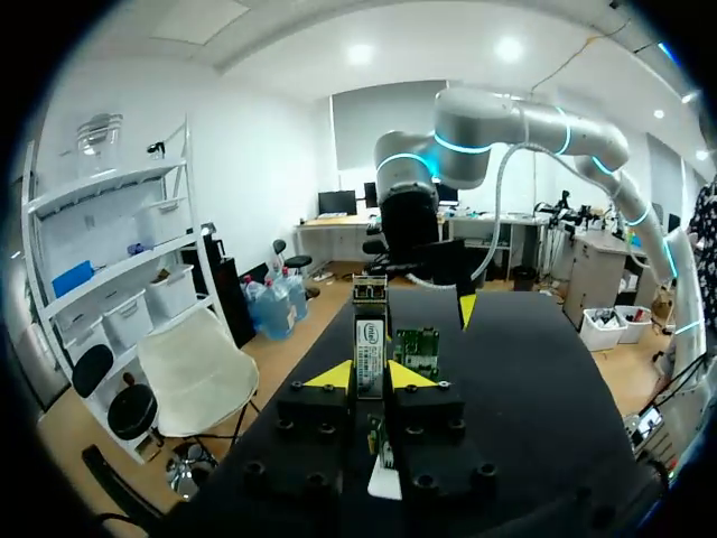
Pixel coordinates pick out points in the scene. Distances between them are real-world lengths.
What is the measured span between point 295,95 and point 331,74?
26.58 inches

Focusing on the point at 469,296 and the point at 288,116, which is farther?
the point at 288,116

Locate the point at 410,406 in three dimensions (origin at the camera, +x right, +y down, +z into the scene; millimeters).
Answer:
(14, 45, 70)

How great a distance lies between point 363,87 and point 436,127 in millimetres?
3275

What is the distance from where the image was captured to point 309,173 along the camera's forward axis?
3.071 m

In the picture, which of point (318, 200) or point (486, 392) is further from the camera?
point (318, 200)

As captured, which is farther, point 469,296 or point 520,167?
point 520,167

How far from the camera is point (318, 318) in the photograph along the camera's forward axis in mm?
2153

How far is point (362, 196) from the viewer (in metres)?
3.249

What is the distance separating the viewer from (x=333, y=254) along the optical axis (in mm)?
3657

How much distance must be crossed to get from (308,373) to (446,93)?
56.9cm

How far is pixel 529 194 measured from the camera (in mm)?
2361

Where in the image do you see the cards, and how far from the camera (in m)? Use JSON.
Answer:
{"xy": [422, 349], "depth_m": 0.327}

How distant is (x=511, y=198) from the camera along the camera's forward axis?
248.2cm

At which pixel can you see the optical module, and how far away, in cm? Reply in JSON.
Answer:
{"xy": [370, 351], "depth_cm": 9.9}

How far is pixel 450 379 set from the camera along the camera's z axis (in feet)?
1.313

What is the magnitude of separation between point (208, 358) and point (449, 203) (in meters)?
2.779

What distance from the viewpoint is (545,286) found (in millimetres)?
2128

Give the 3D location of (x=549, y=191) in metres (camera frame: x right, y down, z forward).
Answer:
(2.295, -1.058, 2.218)
